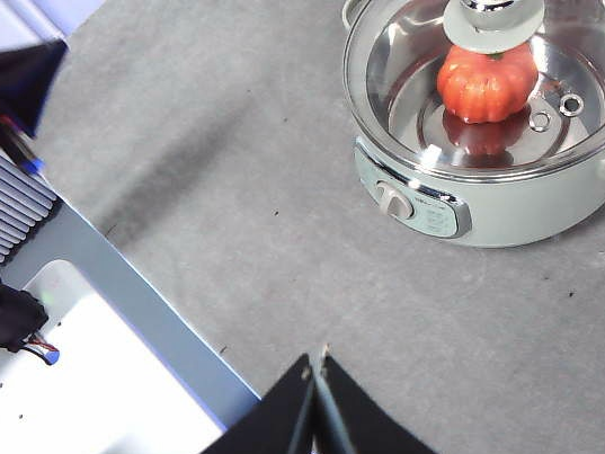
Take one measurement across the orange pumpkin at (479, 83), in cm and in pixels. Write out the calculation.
Real size ≈ 8.2 cm
Endpoints: (437, 85), (535, 82)
Size in pixels = √((535 − 437)² + (85 − 82)²) = 98 px
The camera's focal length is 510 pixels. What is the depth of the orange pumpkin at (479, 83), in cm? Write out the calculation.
Distance = focal length × real size / size in pixels = 510 × 8.2 / 98 = 42.7 cm
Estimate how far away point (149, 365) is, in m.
0.523
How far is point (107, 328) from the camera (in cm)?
55.2
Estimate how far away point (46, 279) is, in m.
0.599
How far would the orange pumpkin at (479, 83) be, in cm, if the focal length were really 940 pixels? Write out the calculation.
Distance = focal length × real size / size in pixels = 940 × 8.2 / 98 = 78.7 cm
